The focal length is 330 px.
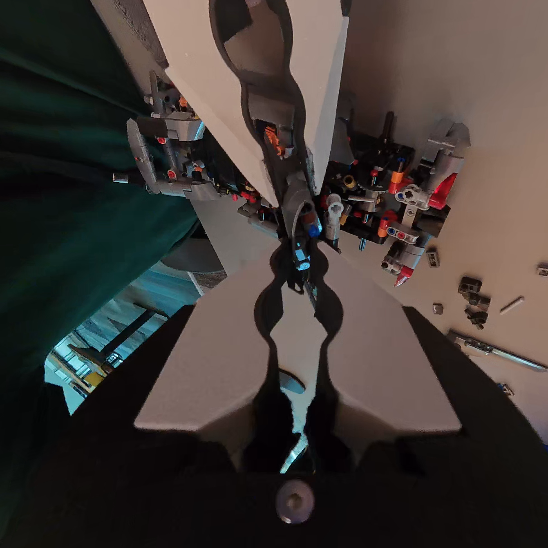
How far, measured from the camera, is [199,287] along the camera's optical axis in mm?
2490

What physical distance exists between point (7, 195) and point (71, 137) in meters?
0.07

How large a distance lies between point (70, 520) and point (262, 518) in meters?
0.03

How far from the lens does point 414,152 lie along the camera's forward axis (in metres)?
0.21

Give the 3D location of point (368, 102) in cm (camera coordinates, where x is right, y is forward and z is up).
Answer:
(6.7, 22.3, 11.9)

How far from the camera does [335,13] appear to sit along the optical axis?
11.2cm

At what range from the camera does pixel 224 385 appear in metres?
0.07

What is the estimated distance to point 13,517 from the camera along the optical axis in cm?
5.4

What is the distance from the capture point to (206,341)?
84 millimetres

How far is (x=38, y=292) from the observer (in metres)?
0.30

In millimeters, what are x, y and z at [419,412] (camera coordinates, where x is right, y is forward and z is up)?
(30, 64, -28)

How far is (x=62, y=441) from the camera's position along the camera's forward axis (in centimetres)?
6.4

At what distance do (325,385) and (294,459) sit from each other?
89.7 centimetres

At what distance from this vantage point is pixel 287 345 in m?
0.53

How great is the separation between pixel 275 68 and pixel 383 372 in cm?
25.0

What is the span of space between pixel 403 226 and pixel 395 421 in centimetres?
18.3

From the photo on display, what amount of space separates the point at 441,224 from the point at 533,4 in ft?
0.38

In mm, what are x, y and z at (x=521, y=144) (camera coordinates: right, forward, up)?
(149, 185, 78)
